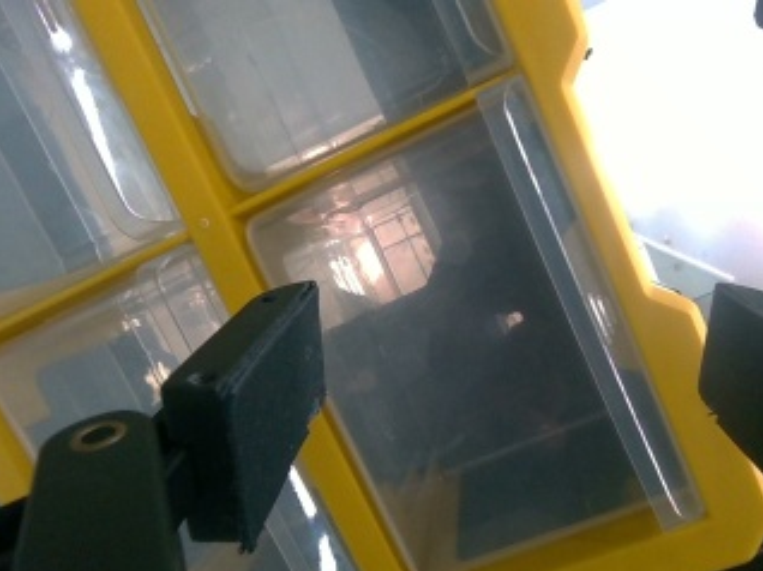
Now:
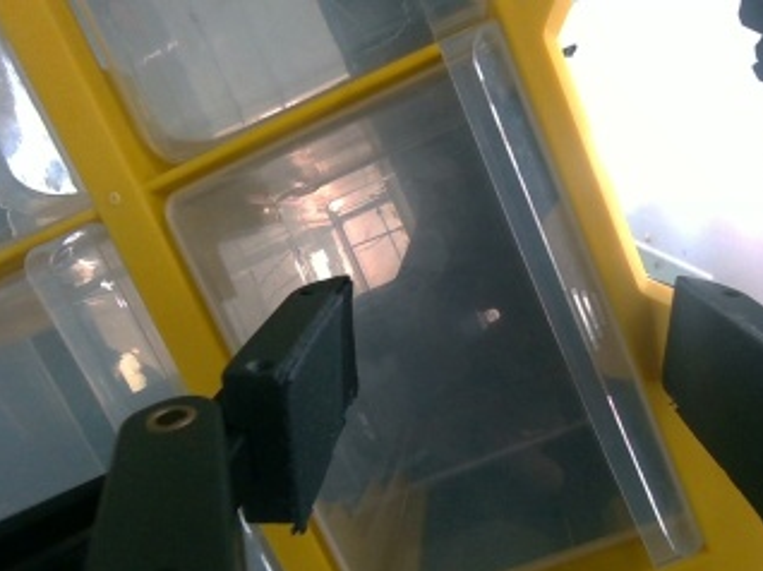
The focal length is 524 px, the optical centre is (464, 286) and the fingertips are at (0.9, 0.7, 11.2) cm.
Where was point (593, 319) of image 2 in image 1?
[606, 319]
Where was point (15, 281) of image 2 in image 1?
[128, 288]
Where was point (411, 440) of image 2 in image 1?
[443, 431]
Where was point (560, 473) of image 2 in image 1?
[582, 457]
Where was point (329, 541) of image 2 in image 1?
[385, 518]
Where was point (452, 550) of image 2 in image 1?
[489, 523]
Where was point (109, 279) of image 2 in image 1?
[198, 288]
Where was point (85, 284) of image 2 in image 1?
[180, 291]
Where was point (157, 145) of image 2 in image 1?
[236, 177]
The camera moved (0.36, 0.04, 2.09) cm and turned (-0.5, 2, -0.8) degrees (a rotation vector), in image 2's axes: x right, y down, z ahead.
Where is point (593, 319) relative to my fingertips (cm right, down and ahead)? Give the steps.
Match in image 1: (606, 319)
Lens distortion: small
With the camera's turn undone = (606, 319) rotated by (0.5, -2, 0.8) degrees = (586, 316)
Parallax in x = 586 - 593 = -7 px, too small to triangulate
Depth by eye ~ 10.5 cm
Right of the camera = (x - centre x) * depth / focal length = (593 - 464) * 10.5 / 524 = 2.6 cm
Down from the camera = (y - centre y) * depth / focal length = (319 - 286) * 10.5 / 524 = 0.7 cm
Offset = (right, down, depth) - fingertips = (2.6, 0.7, 10.5) - (0.9, 0.7, 11.2) = (1.7, 0.0, -0.7) cm
Between the fingers? yes
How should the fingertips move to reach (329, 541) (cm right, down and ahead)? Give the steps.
Match in image 1: (385, 518)
Lens distortion: small
With the camera's turn undone = (385, 518) rotated by (0.5, -2, 0.8) degrees = (363, 513)
Parallax in x = 363 - 329 = 34 px
Pixels from centre = 363 - 464 = -101 px
Depth = (focal length * move right - pixels from centre * move ahead) / parallax = (524 * 0.36 - (-101) * 2.09) / 34 = (188.64 - (-211.09)) / 34 = 399.73 / 34 = 11.8 cm
Right of the camera = (x - centre x) * depth / focal length = (329 - 464) * 11.8 / 524 = -3.0 cm
Down from the camera = (y - centre y) * depth / focal length = (541 - 286) * 11.8 / 524 = 5.7 cm
Offset = (right, down, depth) - fingertips = (-3.0, 5.7, 11.8) - (0.9, 0.7, 11.2) = (-3.9, 5.0, 0.6) cm
Between the fingers? no
